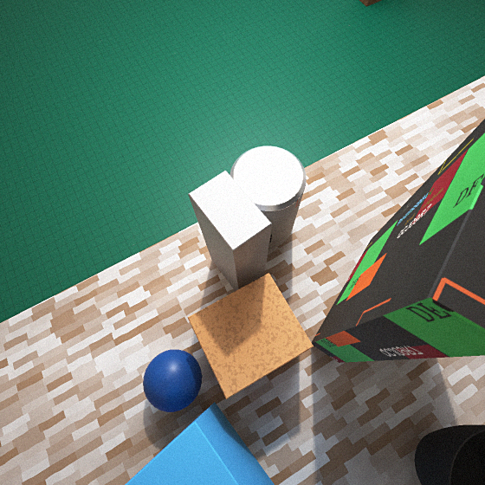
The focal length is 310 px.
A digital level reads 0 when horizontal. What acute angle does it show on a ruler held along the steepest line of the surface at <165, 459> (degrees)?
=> 0
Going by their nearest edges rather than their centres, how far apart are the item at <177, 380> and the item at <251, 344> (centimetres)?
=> 1.5
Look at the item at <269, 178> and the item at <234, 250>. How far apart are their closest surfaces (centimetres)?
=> 0.8
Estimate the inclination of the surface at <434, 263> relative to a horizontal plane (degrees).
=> 90
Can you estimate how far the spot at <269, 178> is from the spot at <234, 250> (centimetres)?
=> 10.5
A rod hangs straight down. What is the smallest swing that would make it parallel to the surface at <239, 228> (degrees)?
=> 90
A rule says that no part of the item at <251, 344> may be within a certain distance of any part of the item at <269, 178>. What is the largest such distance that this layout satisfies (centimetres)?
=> 5.2
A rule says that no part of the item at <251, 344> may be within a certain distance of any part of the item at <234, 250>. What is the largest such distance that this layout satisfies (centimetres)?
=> 1.0
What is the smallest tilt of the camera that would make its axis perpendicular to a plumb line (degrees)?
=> 68
